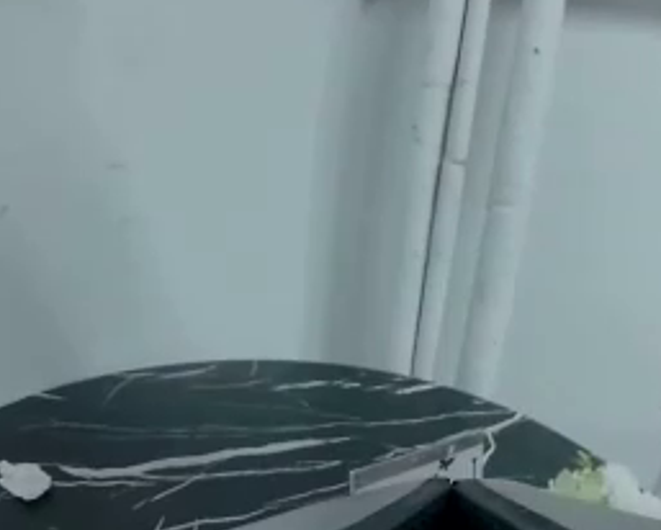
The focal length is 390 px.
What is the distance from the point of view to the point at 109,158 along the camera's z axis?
50.8cm

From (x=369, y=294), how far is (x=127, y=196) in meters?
0.624

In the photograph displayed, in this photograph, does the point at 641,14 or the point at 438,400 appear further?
the point at 641,14

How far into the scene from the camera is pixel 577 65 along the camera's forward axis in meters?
0.707

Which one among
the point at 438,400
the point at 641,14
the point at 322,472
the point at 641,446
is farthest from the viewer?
the point at 641,446

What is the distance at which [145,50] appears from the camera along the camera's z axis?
0.510 metres

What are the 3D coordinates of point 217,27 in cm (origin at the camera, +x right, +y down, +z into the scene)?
(-19.8, -38.3, 59.9)

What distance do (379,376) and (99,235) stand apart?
44.6cm

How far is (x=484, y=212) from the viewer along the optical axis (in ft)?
2.277

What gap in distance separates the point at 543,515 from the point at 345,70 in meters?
1.026

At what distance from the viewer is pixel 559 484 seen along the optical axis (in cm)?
25.2

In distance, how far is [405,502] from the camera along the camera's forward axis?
8.8 cm

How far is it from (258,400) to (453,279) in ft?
1.451

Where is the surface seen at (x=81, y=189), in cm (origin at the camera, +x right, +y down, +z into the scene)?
(-32.2, -9.8, 48.3)

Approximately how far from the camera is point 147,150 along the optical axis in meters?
0.556

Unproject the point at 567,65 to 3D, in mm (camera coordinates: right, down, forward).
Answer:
(506, -469, 718)

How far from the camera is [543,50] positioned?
586mm

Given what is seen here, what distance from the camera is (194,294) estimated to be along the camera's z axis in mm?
678

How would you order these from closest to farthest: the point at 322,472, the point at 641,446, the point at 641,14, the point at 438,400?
the point at 322,472 → the point at 438,400 → the point at 641,14 → the point at 641,446

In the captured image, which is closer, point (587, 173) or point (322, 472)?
point (322, 472)

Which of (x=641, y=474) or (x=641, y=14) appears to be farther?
(x=641, y=474)

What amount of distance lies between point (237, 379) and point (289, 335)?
0.393m

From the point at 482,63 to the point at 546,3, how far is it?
0.550 ft
